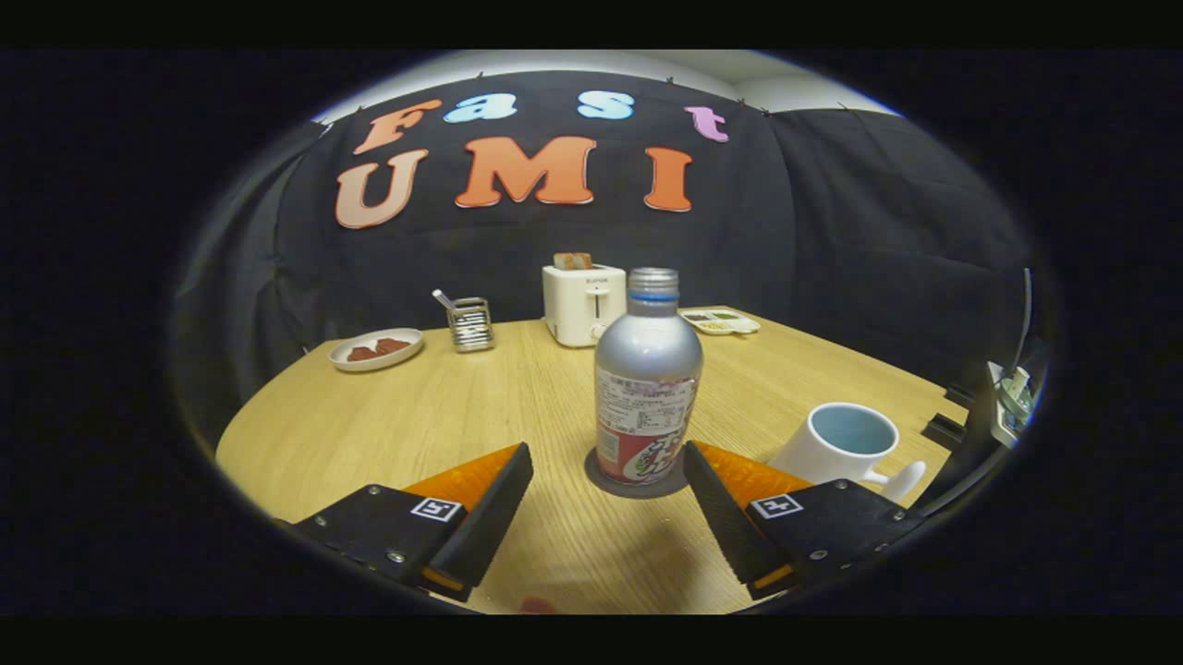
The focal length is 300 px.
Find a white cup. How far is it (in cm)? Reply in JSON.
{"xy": [835, 449], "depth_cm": 12.2}
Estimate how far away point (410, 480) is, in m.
0.190
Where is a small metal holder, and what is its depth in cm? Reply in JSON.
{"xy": [469, 321], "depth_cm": 45.7}
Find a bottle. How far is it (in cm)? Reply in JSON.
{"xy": [651, 347], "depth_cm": 15.1}
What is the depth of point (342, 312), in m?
0.572
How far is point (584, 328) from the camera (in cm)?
46.1
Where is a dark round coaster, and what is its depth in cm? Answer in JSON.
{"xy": [671, 483], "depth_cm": 19.2}
